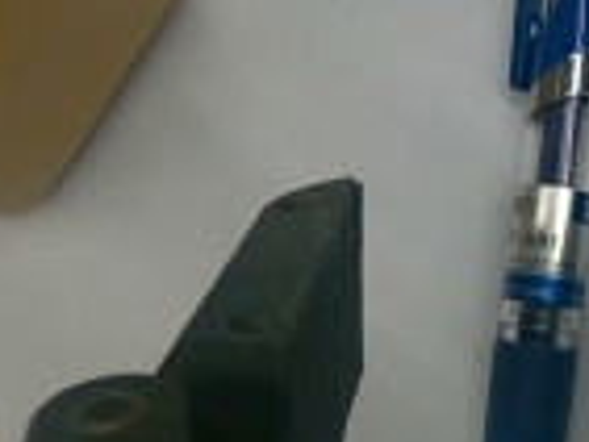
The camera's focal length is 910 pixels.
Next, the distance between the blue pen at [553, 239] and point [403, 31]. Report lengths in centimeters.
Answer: Taking depth into account, the blue pen at [553, 239] and point [403, 31] are 4.1 cm apart.
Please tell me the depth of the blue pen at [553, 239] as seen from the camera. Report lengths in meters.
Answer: The depth of the blue pen at [553, 239] is 0.120 m.
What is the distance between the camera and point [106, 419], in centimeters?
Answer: Point [106, 419] lies at roughly 6.7 cm from the camera.
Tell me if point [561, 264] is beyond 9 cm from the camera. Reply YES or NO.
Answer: YES.
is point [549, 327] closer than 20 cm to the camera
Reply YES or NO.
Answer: YES.
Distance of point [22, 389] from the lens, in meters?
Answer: Measured from the camera, point [22, 389] is 0.149 m away.
